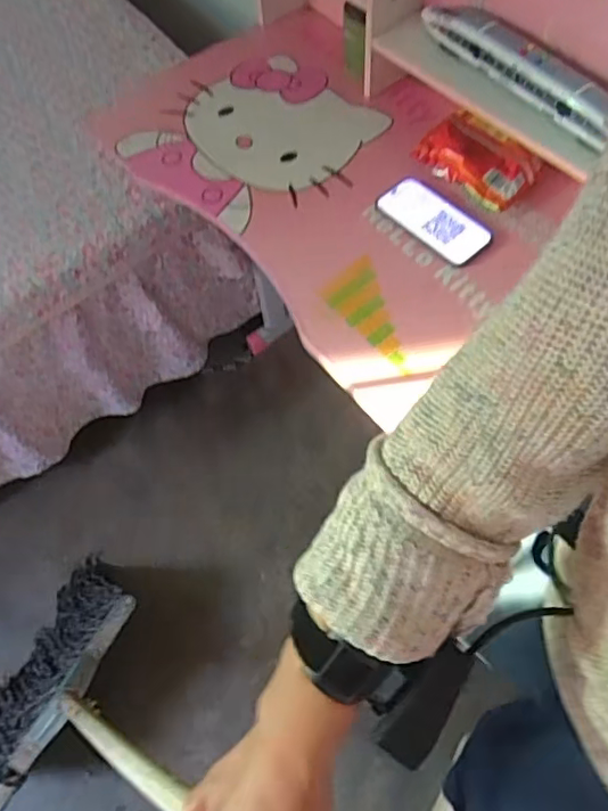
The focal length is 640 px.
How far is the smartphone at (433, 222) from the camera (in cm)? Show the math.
Edge pixels: (389, 189), (479, 254)
Physical size across the line of sight ≈ 15.6 cm
Apparent size = √((479 - 389)² + (254 - 189)²) = 111 px
Depth = focal length · physical size / apparent size = 640 · 15.6 / 111 = 89.9 cm
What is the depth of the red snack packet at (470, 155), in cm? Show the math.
Edge pixels: (431, 128), (526, 191)
Physical size across the line of sight ≈ 16.3 cm
Apparent size = √((526 - 431)² + (191 - 128)²) = 114 px
Depth = focal length · physical size / apparent size = 640 · 16.3 / 114 = 91.5 cm
